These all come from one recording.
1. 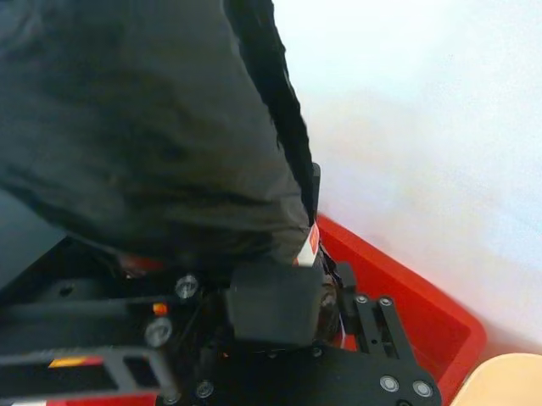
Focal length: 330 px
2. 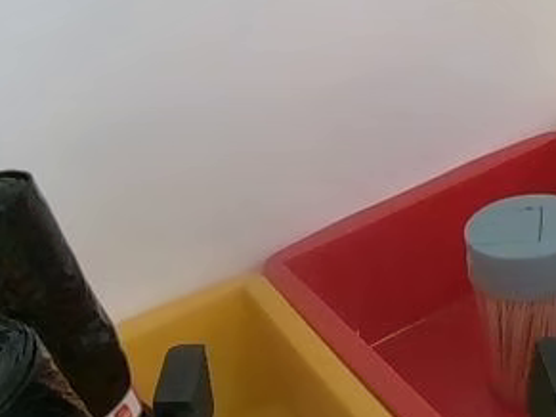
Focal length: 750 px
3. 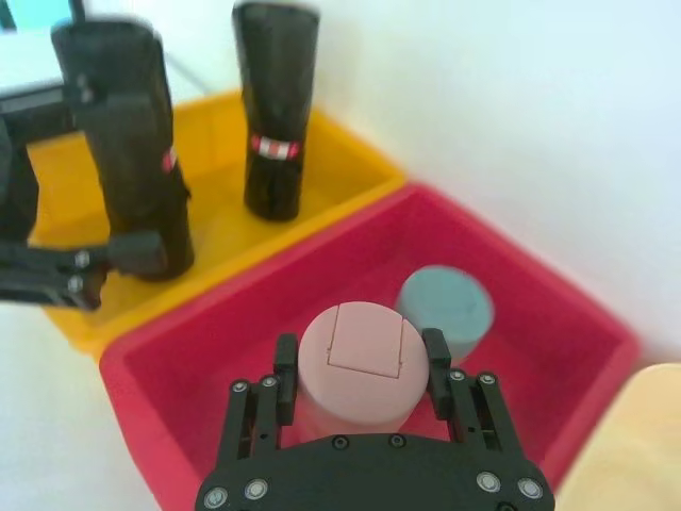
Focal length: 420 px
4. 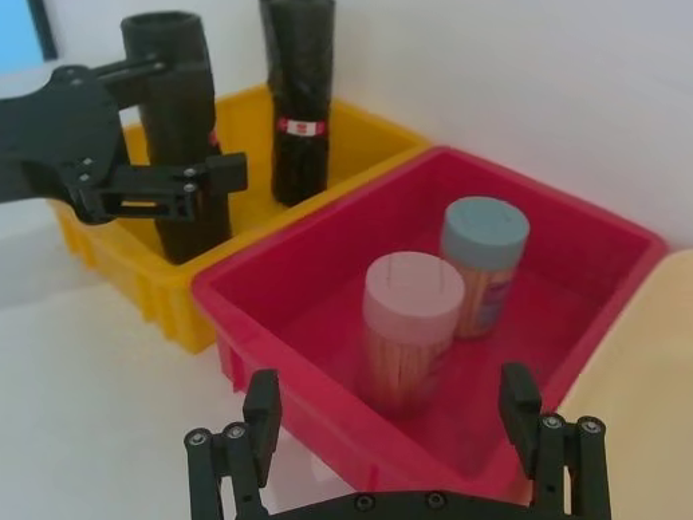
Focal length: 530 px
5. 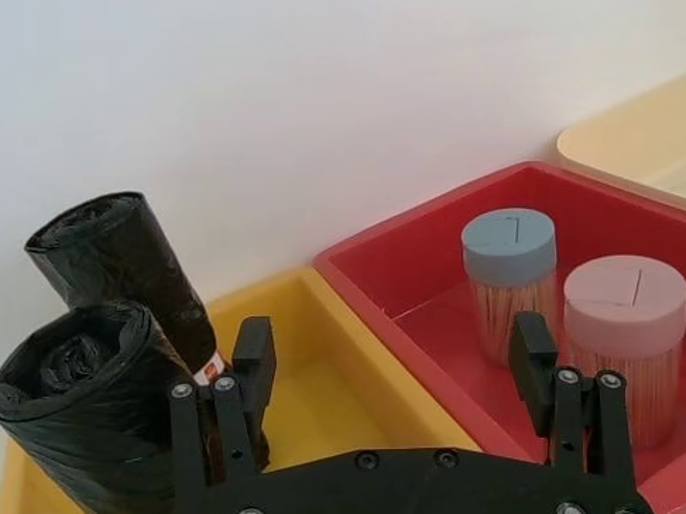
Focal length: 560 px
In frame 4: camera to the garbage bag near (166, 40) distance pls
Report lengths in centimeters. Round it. roughly 28 centimetres
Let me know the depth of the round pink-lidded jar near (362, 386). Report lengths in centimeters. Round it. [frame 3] roughly 13 centimetres
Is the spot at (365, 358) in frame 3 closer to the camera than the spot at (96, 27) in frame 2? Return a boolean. true
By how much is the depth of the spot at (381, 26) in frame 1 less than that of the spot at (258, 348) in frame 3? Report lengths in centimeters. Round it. 8 centimetres
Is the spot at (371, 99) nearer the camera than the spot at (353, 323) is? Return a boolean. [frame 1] false
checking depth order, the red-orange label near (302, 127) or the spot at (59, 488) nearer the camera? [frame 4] the spot at (59, 488)
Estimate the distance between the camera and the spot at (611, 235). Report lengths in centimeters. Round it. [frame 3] roughly 24 centimetres
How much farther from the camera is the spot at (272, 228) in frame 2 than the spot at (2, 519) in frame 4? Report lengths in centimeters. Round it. 11 centimetres
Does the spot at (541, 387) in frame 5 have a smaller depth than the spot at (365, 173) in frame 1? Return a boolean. true
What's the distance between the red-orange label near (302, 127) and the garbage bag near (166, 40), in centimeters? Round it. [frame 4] roughly 13 centimetres
